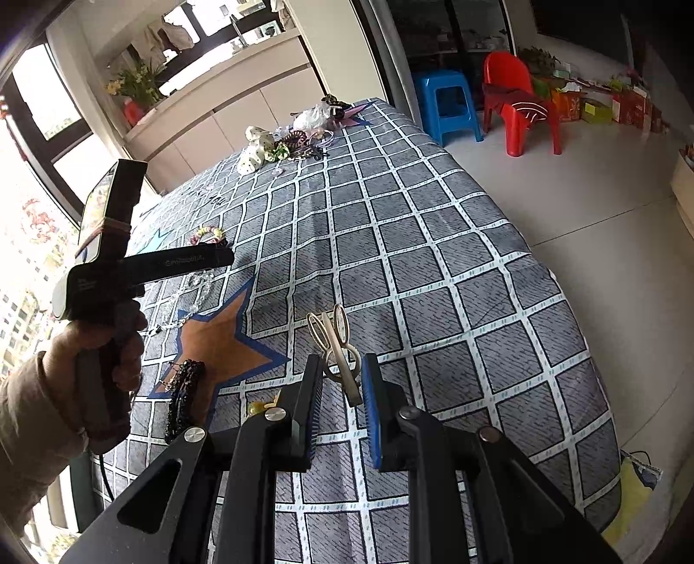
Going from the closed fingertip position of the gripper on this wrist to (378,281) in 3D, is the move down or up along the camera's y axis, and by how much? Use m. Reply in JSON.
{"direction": "up", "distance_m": 0.047}

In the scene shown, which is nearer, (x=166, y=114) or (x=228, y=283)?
(x=228, y=283)

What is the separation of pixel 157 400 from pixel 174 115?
1.504m

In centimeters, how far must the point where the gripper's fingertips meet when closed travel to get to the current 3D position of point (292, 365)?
5.7

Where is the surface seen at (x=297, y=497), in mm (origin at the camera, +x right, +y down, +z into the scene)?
(-25, 118, 123)

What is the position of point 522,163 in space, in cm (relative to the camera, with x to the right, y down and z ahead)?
(94.1, -68.5, 100.7)

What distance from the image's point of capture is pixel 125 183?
0.133m

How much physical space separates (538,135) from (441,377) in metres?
1.856

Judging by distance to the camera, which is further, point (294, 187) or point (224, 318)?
point (294, 187)

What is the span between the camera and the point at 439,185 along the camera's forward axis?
0.236 metres

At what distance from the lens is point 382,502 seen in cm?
11.0

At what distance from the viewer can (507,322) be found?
0.466 ft

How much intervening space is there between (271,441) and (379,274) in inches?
5.88

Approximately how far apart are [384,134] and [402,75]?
1014mm

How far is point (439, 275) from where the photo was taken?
0.178 meters

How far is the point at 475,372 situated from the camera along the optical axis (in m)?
0.135

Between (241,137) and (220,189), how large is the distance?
3.531 ft

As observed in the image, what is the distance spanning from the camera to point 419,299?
0.565 ft

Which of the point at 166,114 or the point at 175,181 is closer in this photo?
the point at 166,114

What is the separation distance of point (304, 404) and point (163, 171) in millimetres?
1728

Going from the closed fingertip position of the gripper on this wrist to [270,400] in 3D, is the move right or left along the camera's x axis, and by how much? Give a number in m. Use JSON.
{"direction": "left", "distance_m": 0.047}

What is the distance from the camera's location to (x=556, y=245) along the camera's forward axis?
28.78 inches

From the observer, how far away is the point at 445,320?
159mm

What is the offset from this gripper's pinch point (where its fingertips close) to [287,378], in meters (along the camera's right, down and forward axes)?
(-0.036, 0.018, 0.041)

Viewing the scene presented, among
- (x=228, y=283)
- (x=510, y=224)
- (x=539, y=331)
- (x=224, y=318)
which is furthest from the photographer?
(x=228, y=283)

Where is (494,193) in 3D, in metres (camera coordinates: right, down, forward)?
(0.680, -0.452, 0.968)

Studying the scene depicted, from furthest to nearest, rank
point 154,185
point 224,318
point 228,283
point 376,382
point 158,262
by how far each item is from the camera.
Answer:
point 154,185, point 228,283, point 224,318, point 158,262, point 376,382
